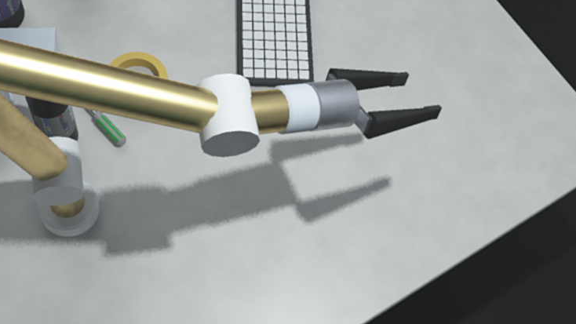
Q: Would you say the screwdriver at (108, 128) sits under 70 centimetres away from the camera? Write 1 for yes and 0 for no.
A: 0
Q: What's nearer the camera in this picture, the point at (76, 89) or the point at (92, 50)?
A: The point at (76, 89)
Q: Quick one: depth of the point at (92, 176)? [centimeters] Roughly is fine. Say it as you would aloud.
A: One hundred twenty-three centimetres
